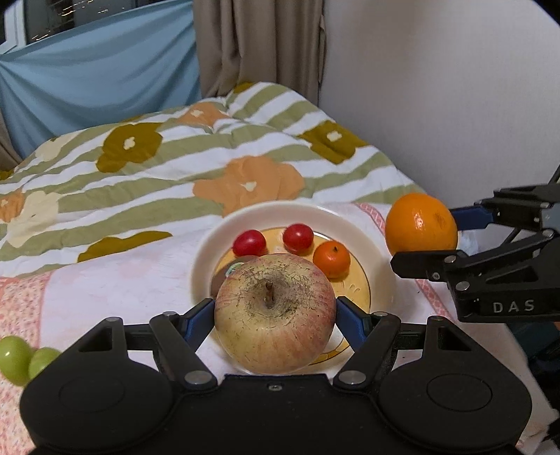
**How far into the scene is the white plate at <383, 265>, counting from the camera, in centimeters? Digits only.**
25.0

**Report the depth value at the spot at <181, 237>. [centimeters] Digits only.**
32.1

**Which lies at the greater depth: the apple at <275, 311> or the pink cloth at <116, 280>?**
pink cloth

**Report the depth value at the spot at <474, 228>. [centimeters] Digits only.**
15.8

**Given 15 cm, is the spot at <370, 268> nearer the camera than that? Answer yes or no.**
No.

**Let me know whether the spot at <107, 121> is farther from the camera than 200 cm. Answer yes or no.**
No.

